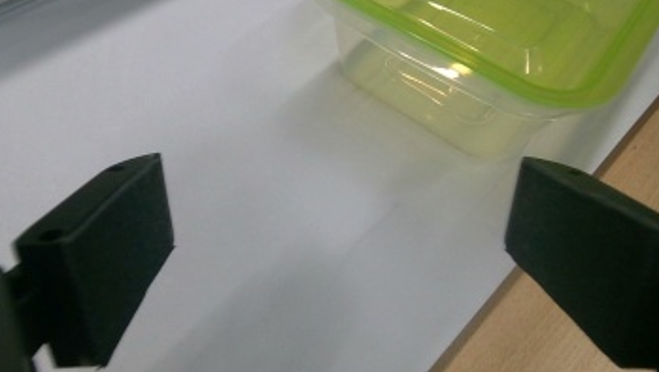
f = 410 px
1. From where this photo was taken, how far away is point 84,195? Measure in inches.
approx. 3.0 in
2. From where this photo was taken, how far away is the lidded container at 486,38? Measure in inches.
approx. 8.2 in
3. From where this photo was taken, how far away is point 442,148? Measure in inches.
approx. 6.9 in
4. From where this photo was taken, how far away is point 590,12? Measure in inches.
approx. 8.7 in
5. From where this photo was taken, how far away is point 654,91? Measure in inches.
approx. 7.9 in
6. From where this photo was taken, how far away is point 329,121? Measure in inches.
approx. 7.0 in
